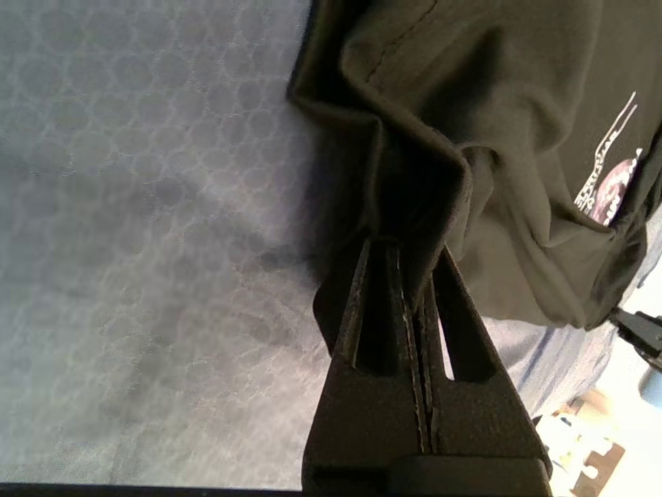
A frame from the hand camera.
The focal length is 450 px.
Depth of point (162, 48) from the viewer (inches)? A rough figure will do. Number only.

4

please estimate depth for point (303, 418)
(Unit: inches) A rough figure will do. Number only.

7

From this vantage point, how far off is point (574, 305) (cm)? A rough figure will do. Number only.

41

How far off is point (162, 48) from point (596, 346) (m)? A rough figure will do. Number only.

0.92

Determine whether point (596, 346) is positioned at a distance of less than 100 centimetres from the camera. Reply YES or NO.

YES

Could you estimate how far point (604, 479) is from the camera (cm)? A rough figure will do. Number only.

142

